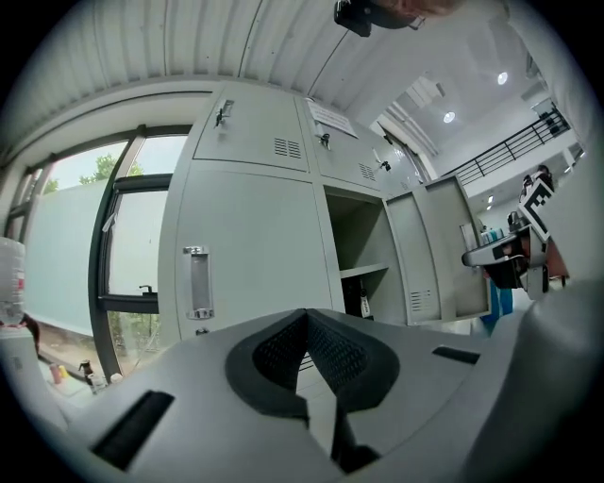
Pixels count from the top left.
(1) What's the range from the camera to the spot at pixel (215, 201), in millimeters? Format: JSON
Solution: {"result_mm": 216}
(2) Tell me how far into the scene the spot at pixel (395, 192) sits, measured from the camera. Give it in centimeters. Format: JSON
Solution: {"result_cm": 49.5}
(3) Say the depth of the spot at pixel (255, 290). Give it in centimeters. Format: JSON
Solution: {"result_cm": 21.0}
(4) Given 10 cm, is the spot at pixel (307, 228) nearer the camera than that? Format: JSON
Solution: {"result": false}
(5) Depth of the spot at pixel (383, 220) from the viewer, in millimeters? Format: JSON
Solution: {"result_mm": 444}
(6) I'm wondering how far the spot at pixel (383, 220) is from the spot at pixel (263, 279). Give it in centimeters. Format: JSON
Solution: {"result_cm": 42.5}
